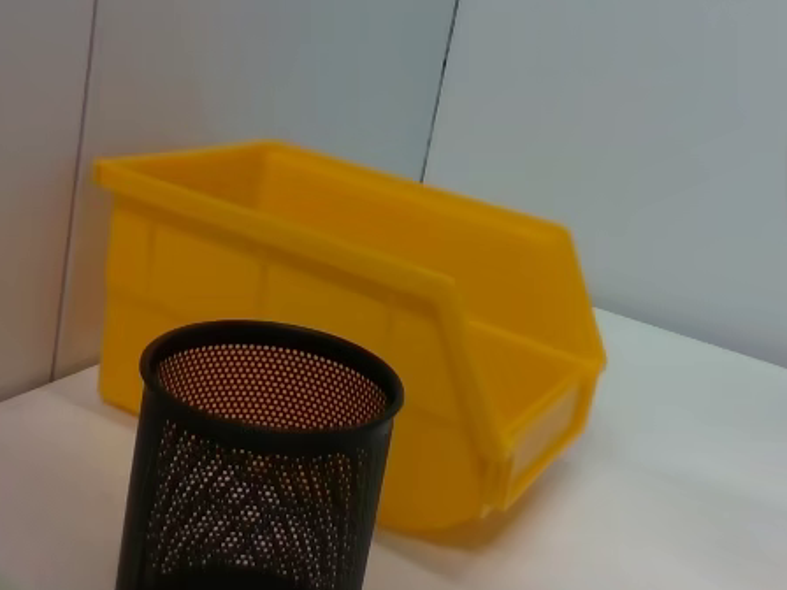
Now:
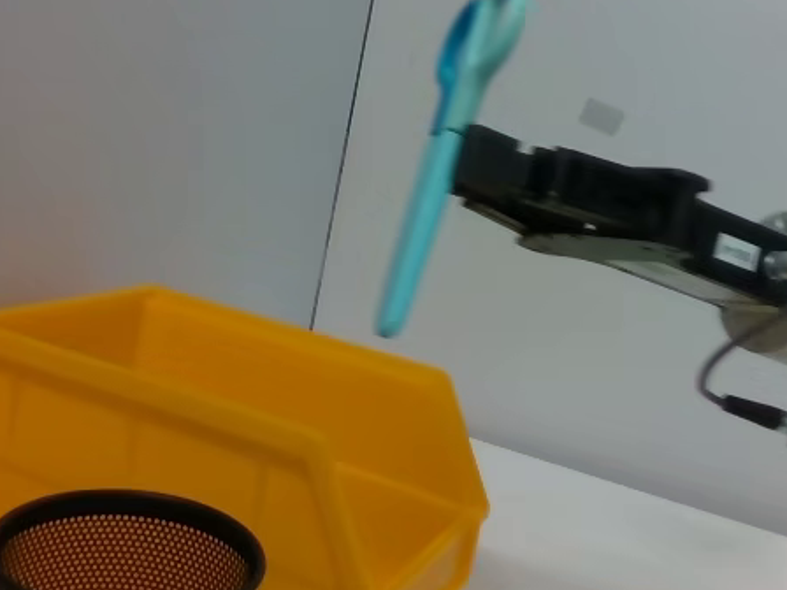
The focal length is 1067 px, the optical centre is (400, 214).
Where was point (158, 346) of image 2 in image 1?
[280, 199]
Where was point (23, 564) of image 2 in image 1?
[177, 381]
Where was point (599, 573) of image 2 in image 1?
[711, 431]
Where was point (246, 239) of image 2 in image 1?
[359, 99]
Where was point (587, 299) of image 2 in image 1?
[704, 165]
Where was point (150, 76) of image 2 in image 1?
out of view
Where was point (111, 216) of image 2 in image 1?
[232, 70]
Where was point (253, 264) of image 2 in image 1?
[366, 124]
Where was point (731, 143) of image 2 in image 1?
out of view
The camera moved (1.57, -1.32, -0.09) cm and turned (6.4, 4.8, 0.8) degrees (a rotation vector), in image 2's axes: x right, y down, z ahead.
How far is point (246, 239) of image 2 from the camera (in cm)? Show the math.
Same point in image 1: (359, 99)
Lens distortion: small
Corrected for the turn = (359, 99) rotated by (-6.4, -4.8, -0.8) degrees = (269, 220)
Shift in x = 269 - 246 = 23 px
Pixels from centre = 269 - 400 = -131 px
Depth = (focal length · move right - pixels from centre · move ahead) / shift = (1067 · 1.57 - (-131) · (-0.09)) / 23 = (1675.19 - 11.79) / 23 = 1663.4 / 23 = 72.3 cm
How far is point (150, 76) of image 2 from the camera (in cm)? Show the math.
Same point in image 1: out of view, so can't triangulate
Depth ≈ 59.5 cm
